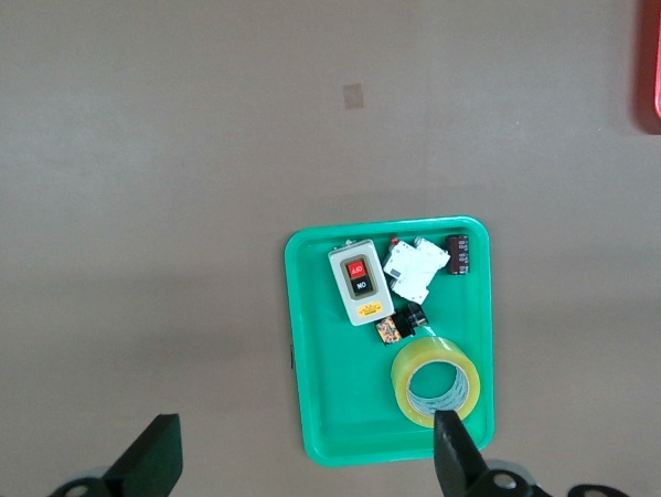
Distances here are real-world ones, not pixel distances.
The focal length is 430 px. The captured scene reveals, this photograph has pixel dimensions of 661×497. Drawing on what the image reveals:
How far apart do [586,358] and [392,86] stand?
1.524 ft

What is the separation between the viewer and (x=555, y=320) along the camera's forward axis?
58.9 cm

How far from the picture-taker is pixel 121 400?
59.9 cm

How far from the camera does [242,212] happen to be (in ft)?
1.86

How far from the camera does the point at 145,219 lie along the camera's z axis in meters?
0.57

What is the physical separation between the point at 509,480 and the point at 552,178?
54.7 cm

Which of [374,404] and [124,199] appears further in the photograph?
[374,404]

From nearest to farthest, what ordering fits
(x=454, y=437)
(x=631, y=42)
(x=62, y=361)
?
(x=454, y=437), (x=631, y=42), (x=62, y=361)

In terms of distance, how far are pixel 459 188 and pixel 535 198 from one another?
10.4 cm

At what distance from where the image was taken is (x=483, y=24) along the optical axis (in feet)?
1.76

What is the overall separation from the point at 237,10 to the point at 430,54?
246 mm

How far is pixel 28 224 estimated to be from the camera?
0.57 metres

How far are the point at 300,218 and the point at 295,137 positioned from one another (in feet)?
0.34

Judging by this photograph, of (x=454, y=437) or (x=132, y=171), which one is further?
(x=132, y=171)

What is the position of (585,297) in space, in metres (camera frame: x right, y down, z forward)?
(0.355, 0.068, 0.585)

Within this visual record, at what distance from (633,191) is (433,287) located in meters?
0.30

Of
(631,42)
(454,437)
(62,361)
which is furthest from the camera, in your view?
(62,361)

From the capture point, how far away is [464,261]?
55.2 centimetres

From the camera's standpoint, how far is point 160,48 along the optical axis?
0.54 metres

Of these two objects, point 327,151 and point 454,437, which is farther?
point 327,151

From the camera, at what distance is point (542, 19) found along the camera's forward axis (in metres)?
0.54

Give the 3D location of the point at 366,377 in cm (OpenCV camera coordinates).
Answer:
(5.1, 18.0, 59.3)

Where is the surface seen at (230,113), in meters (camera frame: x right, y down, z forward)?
(-0.128, -0.172, 0.549)
